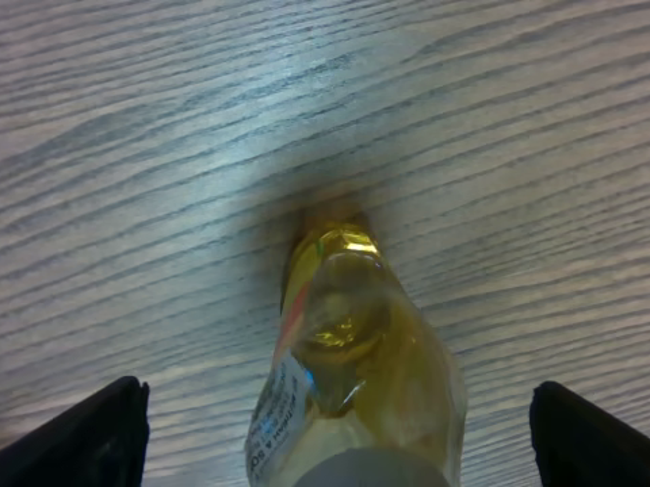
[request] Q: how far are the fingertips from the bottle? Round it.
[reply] 2 cm
